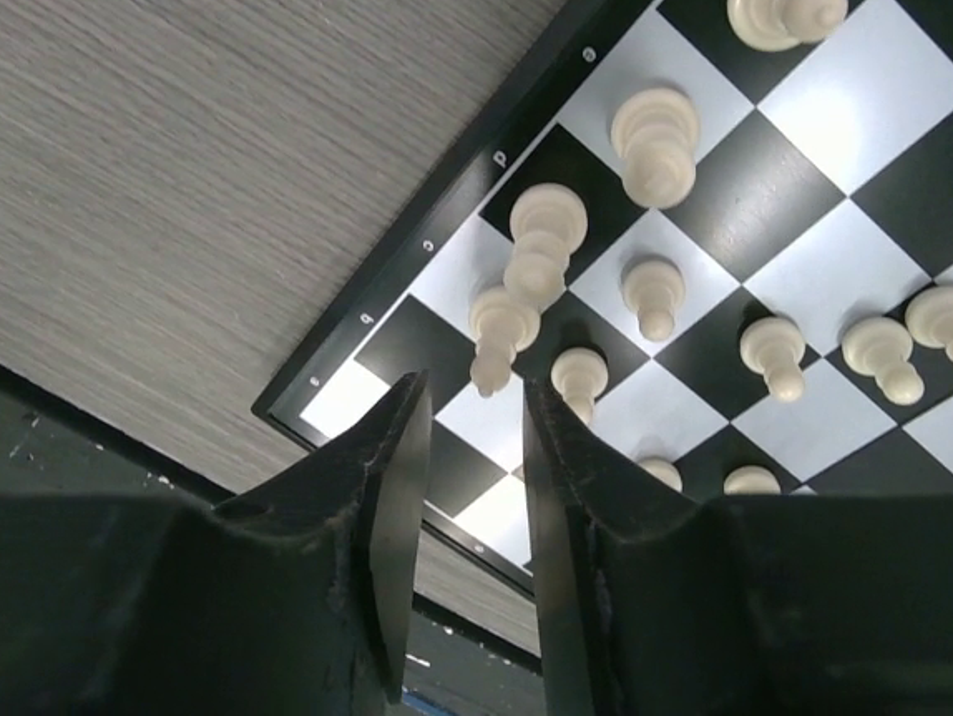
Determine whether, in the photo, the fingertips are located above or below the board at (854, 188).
In the photo, the fingertips are below the board at (854, 188).
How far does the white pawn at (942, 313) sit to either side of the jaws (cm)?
11.2 cm right, roughly.
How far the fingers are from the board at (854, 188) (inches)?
Estimated at 4.0 in.
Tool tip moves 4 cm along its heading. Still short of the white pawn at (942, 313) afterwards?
No
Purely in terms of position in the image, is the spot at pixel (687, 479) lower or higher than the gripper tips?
The spot at pixel (687, 479) is lower in the image.
